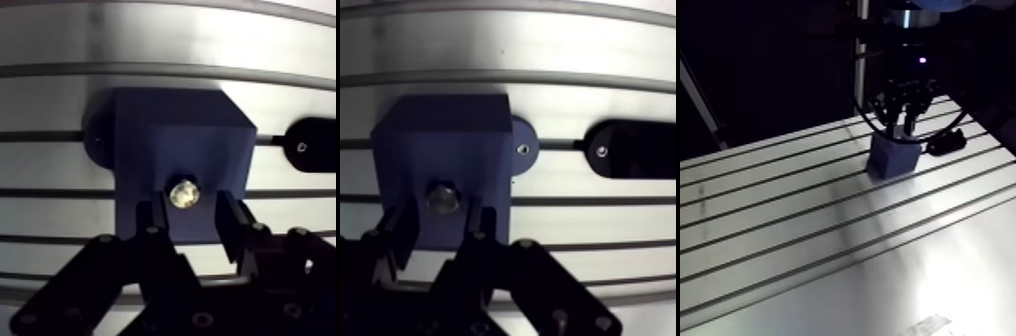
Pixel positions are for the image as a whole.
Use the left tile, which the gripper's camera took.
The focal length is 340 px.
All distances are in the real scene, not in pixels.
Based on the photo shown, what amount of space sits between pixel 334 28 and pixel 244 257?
0.627 feet

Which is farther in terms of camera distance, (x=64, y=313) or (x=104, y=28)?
(x=104, y=28)

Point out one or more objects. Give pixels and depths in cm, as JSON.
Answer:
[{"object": "blue block", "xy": [178, 147], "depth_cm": 17.4}]

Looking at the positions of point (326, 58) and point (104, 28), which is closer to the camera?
point (104, 28)

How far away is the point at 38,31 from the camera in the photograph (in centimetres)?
19.9

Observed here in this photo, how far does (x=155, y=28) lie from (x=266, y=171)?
0.14m

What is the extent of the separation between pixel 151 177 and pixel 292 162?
0.14 meters

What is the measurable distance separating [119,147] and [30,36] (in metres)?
0.10

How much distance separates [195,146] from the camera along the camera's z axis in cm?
17.5

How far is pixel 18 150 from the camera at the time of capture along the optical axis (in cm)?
23.9

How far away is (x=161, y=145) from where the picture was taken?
0.17m

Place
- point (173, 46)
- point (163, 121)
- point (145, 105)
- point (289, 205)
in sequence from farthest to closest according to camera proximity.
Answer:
point (289, 205)
point (173, 46)
point (145, 105)
point (163, 121)

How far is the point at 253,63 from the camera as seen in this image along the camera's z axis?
0.749 feet

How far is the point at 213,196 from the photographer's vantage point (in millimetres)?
191

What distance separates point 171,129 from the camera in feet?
0.56

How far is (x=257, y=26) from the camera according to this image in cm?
21.6

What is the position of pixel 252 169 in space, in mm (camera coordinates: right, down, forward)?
(68, 1, 271)

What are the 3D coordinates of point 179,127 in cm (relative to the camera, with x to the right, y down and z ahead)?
(0.6, -2.0, 16.9)
